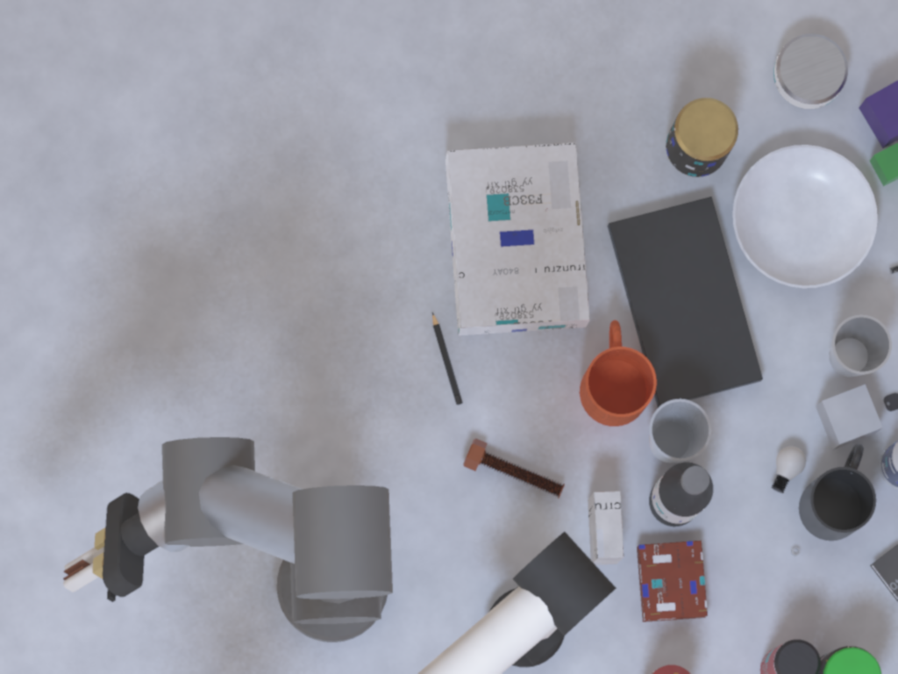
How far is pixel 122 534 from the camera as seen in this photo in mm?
4151

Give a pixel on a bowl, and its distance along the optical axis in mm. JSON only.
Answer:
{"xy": [805, 216], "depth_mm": 4558}

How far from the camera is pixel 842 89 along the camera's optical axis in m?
4.556

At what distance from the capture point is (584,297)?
4476mm

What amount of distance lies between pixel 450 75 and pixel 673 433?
49.7 cm

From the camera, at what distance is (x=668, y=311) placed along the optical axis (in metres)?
4.516

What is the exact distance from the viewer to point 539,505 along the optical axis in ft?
14.758

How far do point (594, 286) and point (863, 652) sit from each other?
54.2 cm

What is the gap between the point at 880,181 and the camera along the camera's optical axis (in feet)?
14.996

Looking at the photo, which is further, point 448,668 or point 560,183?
point 560,183

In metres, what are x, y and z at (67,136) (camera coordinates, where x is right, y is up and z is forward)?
(-0.447, 0.234, 4.536)

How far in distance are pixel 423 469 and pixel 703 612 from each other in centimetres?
36.4

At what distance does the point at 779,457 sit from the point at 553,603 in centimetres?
80.5

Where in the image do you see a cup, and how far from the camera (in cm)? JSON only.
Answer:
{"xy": [859, 346], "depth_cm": 453.9}

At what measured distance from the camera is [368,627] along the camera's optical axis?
14.572ft

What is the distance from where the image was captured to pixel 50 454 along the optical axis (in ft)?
14.702

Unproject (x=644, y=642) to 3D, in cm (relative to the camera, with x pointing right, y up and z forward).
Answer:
(22.7, -35.3, 448.1)

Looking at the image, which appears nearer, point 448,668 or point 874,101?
point 448,668
